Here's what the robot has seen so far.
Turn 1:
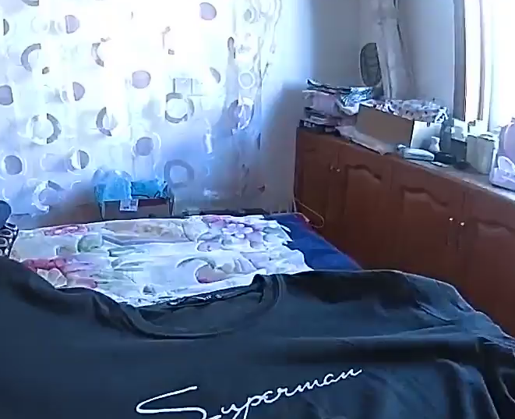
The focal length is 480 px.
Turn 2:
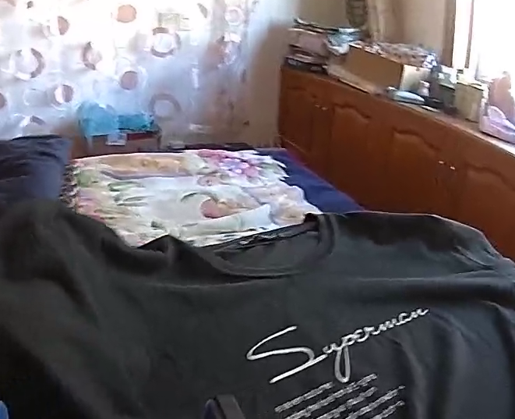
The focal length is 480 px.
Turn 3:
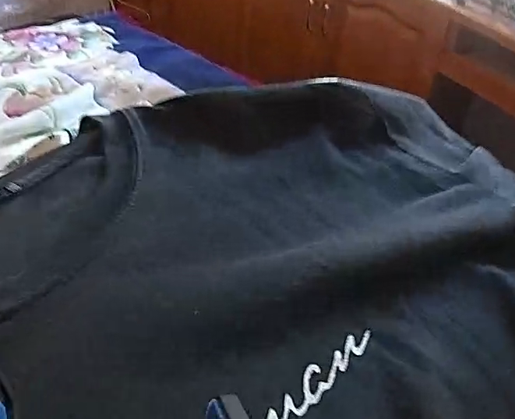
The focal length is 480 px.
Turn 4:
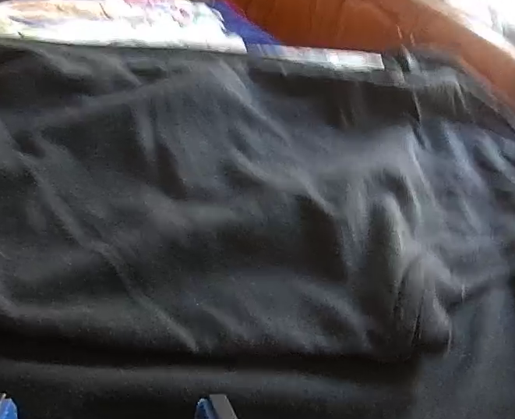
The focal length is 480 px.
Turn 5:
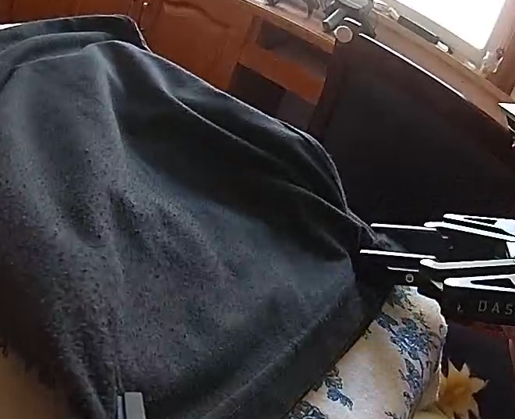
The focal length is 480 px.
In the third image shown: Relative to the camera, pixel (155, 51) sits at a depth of 1.11 m.
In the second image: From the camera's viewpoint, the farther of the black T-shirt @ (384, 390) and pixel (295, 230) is pixel (295, 230).
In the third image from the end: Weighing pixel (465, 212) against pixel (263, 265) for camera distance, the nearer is pixel (263, 265).
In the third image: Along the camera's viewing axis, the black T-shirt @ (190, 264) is 0.20 m out.
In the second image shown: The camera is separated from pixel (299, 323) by 0.39 m.
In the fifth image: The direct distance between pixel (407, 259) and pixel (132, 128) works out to 0.18 m.
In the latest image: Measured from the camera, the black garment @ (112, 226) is 0.18 m away.
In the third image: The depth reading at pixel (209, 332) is 0.17 m.
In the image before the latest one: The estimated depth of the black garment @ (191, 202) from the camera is 0.20 m.
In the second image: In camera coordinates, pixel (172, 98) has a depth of 2.21 m.
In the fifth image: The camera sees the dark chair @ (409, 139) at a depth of 0.82 m.
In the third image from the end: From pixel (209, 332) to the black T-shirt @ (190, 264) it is 0.03 m.
